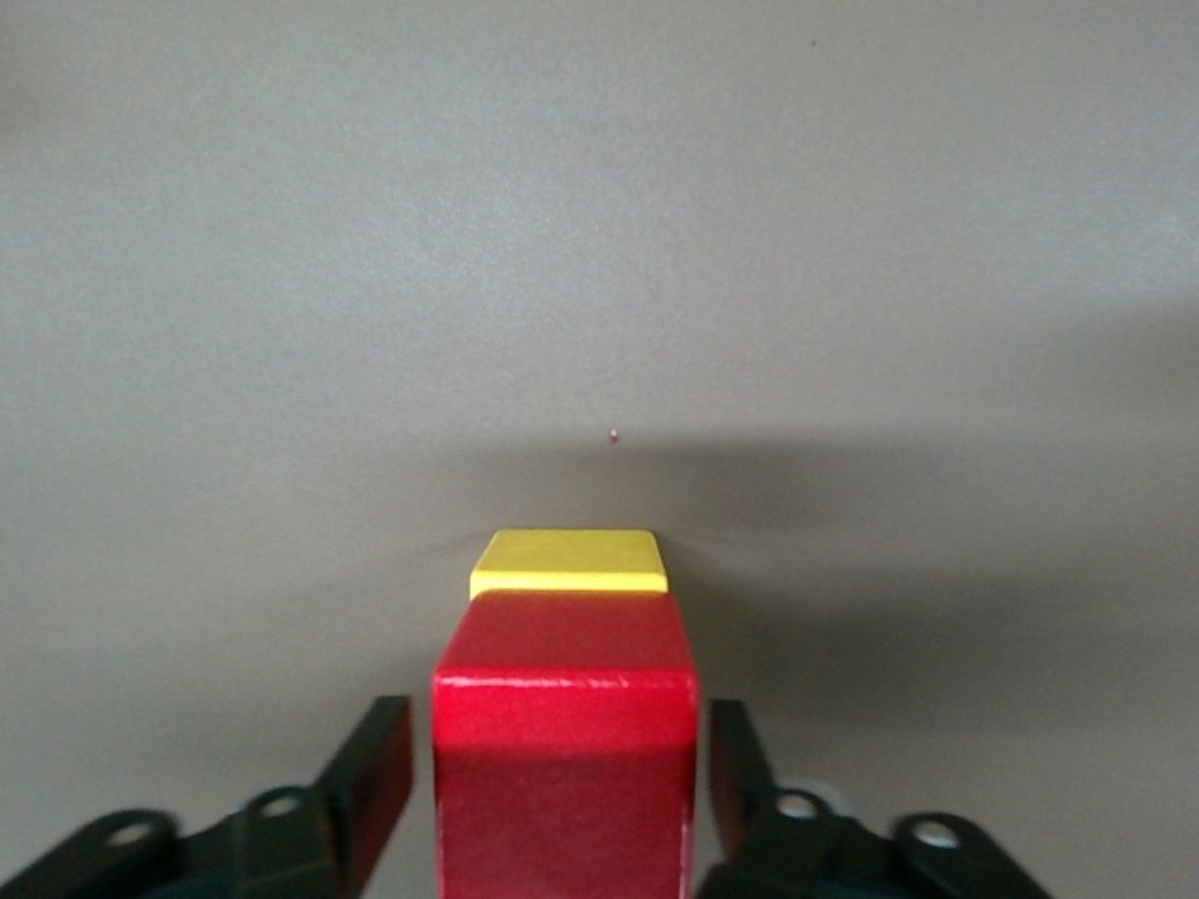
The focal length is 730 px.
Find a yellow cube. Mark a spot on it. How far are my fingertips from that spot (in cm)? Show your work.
Where the fingertips would meet: pixel (559, 732), depth ~ 16.4 cm
Yellow cube: pixel (521, 560), depth ~ 19.0 cm
Ahead = object depth - fingertip depth = 19.0 - 16.4 = 2.6 cm
Right of the fingertips ~ -1.1 cm
Down from the fingertips ~ -3.5 cm
Straight-line distance = sqrt(ahead**2 + right**2 + down**2) = sqrt(2.6**2 + (-1.1)**2 + (-3.5)**2) = 4.5 cm
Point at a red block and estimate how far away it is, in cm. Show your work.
Location: (564, 692)
Opposite edges: (435, 745), (694, 745)
Size in pixels = 694 - 435 = 259 px
Actual size ~ 4.9 cm
Distance from the camera = focal length * actual size / size in pixels = 730 * 4.9 / 259 = 13.8 cm
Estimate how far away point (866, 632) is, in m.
0.229
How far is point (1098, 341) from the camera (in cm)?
21.4
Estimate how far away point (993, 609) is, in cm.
22.8
